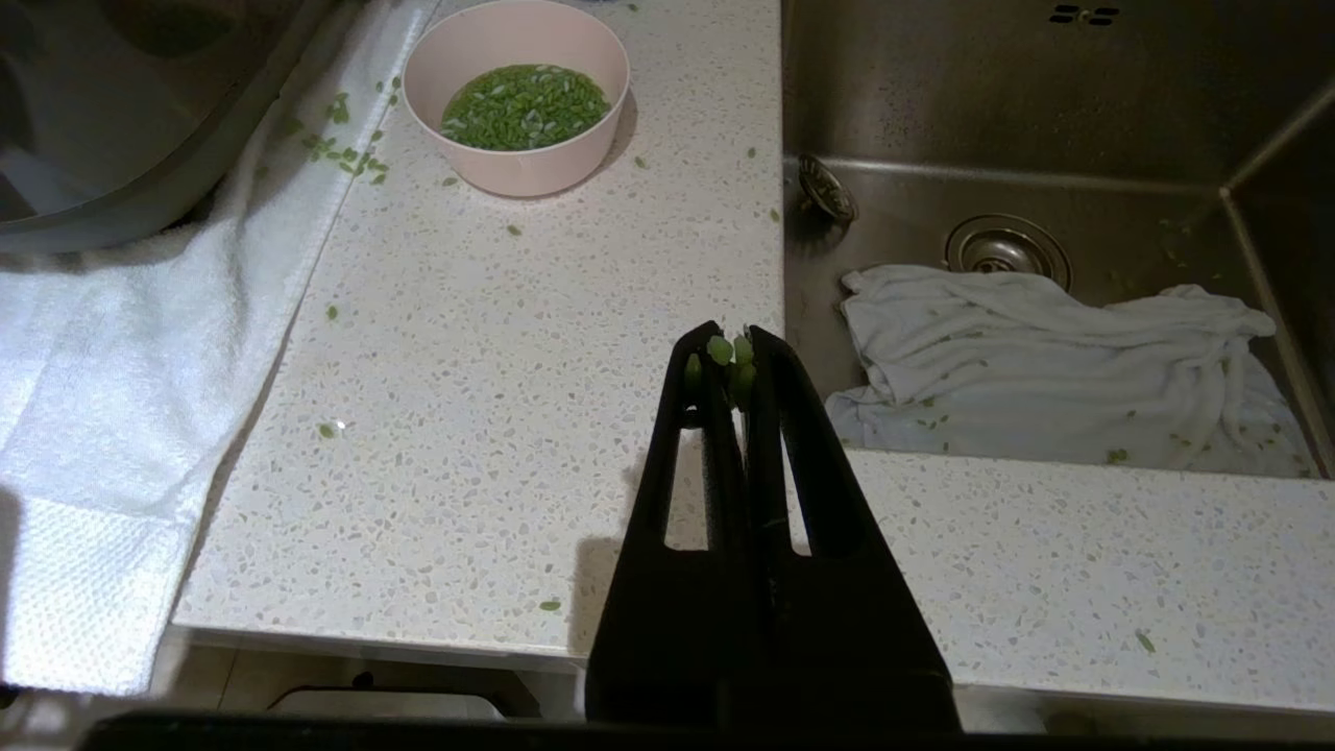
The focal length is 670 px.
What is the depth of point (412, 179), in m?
0.393
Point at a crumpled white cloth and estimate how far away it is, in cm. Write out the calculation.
Pixel: (1053, 354)
Edge pixels: (857, 355), (1276, 383)
Apparent size = √((1276 - 857)² + (383 - 355)²) = 420 px
Actual size ≈ 39.9 cm
Distance = focal length · actual size / apparent size = 670 · 39.9 / 420 = 63.6 cm
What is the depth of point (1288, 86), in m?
0.572
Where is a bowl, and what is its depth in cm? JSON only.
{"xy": [517, 158], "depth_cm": 34.8}
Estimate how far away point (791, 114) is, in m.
0.643
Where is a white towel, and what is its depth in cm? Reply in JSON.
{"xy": [126, 365], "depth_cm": 32.8}
